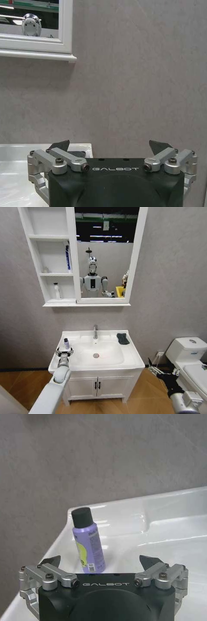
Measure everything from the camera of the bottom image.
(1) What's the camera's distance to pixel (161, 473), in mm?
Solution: 434 millimetres
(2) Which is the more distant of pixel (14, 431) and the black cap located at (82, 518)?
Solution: pixel (14, 431)
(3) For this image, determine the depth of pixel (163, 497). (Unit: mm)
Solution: 433 millimetres
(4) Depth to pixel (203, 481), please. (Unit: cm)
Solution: 43.2 centimetres
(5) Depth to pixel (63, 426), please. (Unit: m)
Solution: 0.414 metres
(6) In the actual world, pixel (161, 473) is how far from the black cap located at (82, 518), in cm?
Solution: 26.9 centimetres
